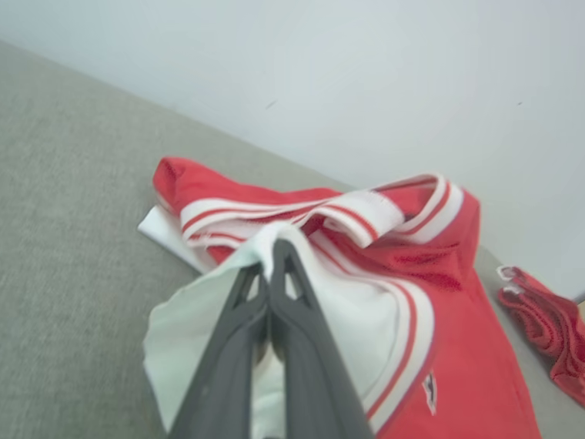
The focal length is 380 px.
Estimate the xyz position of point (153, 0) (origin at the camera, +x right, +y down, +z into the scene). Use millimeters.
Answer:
(-162, -256, 432)

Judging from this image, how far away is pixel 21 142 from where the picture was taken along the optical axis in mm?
212

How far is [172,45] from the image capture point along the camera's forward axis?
46.9 centimetres

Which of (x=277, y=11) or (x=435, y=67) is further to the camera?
(x=435, y=67)

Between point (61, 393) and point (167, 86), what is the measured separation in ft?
1.463

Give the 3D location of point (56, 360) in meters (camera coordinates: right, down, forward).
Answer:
(-0.097, 0.058, 0.142)

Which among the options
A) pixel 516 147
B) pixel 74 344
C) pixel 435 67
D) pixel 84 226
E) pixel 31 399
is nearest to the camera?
pixel 31 399

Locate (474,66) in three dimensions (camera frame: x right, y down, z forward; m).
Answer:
(0.279, -0.235, 0.597)

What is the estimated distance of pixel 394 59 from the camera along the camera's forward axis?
559 millimetres

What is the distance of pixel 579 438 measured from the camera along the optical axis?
366 mm

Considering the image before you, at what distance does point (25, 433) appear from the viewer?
0.120m

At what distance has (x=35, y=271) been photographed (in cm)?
16.0

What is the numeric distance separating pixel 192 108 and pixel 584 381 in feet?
1.922

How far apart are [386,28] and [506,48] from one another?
0.208m

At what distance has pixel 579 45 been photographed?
61.8 cm

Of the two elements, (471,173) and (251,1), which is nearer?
(251,1)

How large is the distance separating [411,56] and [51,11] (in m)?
0.472

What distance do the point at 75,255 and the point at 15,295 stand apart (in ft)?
0.114

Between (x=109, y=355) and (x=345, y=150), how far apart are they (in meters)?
0.542

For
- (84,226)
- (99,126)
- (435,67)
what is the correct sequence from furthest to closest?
(435,67) → (99,126) → (84,226)

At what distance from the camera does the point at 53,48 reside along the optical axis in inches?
17.00

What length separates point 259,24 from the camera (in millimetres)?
481

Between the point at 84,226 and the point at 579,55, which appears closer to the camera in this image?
the point at 84,226
